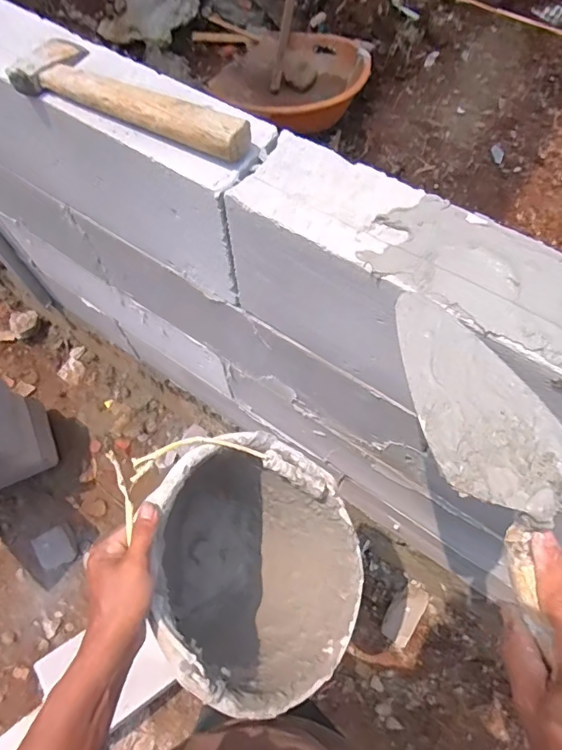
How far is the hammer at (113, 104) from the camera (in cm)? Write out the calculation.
Edges: (8, 67), (251, 147)
True size parallel to the image plane: about 25.3 cm
Size in the image = sqrt((251 - 8)^2 + (147 - 67)^2) = 256 px
Focal length: about 490 px
Depth = focal length * true size / size in the image = 490 * 25.3 / 256 = 48.4 cm
